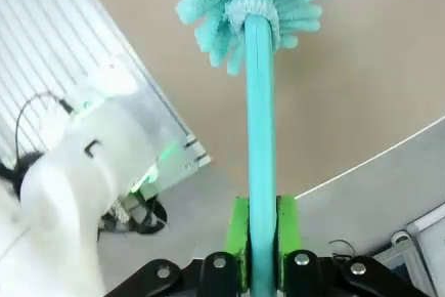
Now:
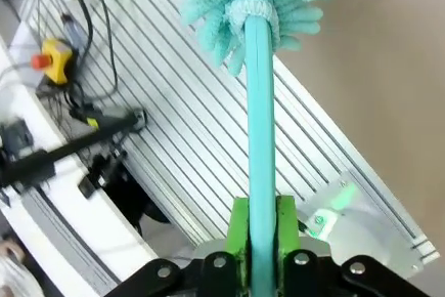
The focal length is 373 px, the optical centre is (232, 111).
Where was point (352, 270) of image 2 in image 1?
on the gripper
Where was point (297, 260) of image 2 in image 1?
on the gripper
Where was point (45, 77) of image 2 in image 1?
out of view
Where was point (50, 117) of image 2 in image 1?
out of view
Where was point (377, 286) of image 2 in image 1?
on the gripper
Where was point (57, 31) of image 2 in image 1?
out of view
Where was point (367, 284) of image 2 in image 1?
on the gripper
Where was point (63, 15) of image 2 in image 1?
out of view
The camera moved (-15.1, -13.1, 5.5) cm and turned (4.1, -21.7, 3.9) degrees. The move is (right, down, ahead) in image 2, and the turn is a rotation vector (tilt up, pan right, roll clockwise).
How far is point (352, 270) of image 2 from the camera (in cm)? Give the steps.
In image 1: it moves with the camera, so can't triangulate
Depth ≈ 9.2 cm
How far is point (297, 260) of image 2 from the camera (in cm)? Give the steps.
In image 1: it moves with the camera, so can't triangulate
Depth ≈ 9.8 cm
